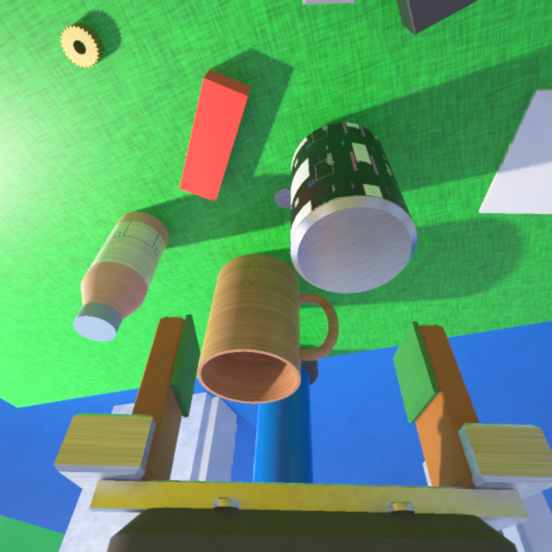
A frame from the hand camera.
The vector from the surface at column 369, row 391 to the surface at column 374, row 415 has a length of 0.27 m.
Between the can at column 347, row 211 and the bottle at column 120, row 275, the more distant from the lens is the bottle.
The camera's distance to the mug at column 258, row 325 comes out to 0.29 m.
